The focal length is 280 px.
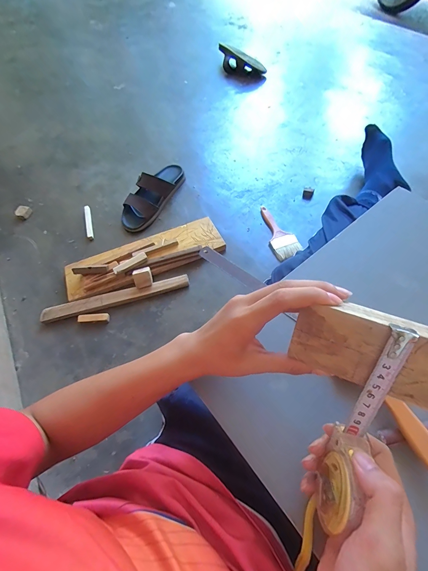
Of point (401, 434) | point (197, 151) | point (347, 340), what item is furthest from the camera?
point (197, 151)

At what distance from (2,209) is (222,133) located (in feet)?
2.63

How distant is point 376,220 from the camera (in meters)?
0.44

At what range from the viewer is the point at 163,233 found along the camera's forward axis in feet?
2.49

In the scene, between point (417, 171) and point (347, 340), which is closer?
point (347, 340)

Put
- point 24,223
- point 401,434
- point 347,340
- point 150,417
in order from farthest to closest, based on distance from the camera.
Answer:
1. point 24,223
2. point 150,417
3. point 401,434
4. point 347,340

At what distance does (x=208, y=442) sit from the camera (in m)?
0.39

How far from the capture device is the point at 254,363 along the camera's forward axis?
275 millimetres

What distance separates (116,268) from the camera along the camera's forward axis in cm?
68.5

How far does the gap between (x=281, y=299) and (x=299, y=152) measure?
2.899 feet

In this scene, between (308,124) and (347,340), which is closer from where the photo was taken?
(347,340)

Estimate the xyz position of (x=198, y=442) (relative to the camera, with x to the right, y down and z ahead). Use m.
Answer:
(-0.021, 0.218, 0.393)

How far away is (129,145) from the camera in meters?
1.02

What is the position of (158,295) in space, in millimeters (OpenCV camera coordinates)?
(-134, 23, 680)

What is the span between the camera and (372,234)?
43.5 cm

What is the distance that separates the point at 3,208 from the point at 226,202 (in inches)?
27.94

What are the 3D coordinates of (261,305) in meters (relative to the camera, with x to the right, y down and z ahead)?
(0.040, 0.017, 0.242)

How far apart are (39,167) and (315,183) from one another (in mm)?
974

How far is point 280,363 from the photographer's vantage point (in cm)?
26.6

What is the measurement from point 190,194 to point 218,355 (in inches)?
26.97

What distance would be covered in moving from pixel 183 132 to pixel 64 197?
19.49 inches

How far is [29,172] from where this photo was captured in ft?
3.39

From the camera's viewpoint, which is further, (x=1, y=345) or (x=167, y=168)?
(x=167, y=168)
